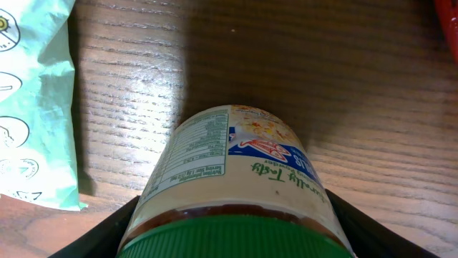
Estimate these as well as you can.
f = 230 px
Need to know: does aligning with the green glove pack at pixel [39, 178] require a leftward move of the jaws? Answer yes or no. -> Yes
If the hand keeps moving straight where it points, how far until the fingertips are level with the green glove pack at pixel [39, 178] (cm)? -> 0.7 centimeters in the pointing direction.
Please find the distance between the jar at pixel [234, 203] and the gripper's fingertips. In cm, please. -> I'd put it at 4.5 centimeters.
